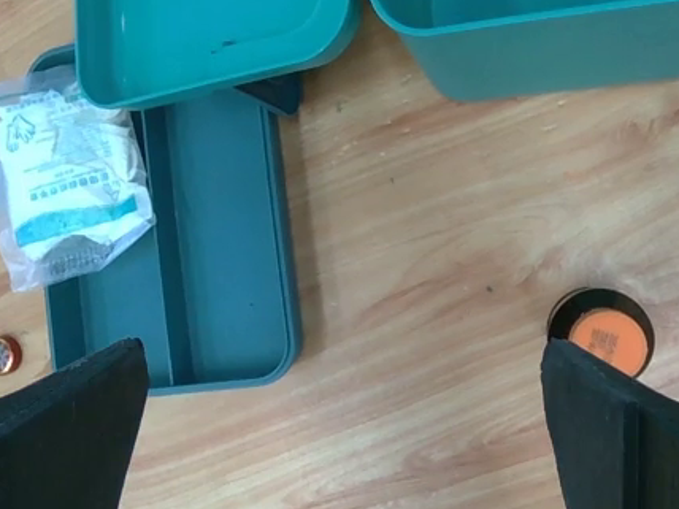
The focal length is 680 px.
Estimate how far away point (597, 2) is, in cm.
36.1
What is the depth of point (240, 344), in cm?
40.7
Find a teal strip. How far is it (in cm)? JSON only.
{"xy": [56, 224], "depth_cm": 39.5}
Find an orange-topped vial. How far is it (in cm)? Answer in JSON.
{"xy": [597, 317], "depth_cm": 26.7}
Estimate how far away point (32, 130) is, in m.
0.401
